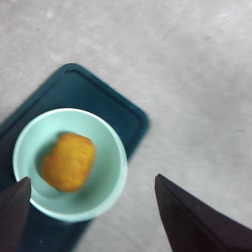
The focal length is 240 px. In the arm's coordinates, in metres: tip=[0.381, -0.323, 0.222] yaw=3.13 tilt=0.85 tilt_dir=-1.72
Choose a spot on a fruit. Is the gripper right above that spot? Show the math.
Fruit: at (69, 162)
Spot straight below the gripper: (74, 217)
Offset right in the image ≈ -0.007 m
Offset up in the image ≈ 0.059 m
Image right, in the arm's axes = (cos(yaw), sin(yaw)) = (cos(3.13), sin(3.13)) = (-1.000, 0.012)
Image up, in the arm's axes = (-sin(yaw), cos(yaw)) = (-0.012, -1.000)
Move = offset right * image right + offset up * image up = -0.007 * (-1.000, 0.012) + 0.059 * (-0.012, -1.000) = (0.006, -0.059) m
Goal = tip + move = (0.381, -0.323) + (0.006, -0.059) = (0.387, -0.382) m
Length of the move = sqrt(0.006^2 + (-0.059)^2) = 0.059 m
Lined up (within 0.02 m)? 0.059 >= 0.02, so no
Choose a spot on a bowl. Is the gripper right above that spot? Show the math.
Bowl: at (114, 180)
Spot straight below the gripper: (74, 217)
Offset right in the image ≈ 0.045 m
Offset up in the image ≈ 0.041 m
Image right, in the arm's axes = (cos(yaw), sin(yaw)) = (cos(3.13), sin(3.13)) = (-1.000, 0.012)
Image up, in the arm's axes = (-sin(yaw), cos(yaw)) = (-0.012, -1.000)
Move = offset right * image right + offset up * image up = 0.045 * (-1.000, 0.012) + 0.041 * (-0.012, -1.000) = (-0.045, -0.040) m
Goal = tip + move = (0.381, -0.323) + (-0.045, -0.040) = (0.336, -0.363) m
Length of the move = sqrt((-0.045)^2 + (-0.040)^2) = 0.060 m
Lined up (within 0.02 m)? 0.060 >= 0.02, so no
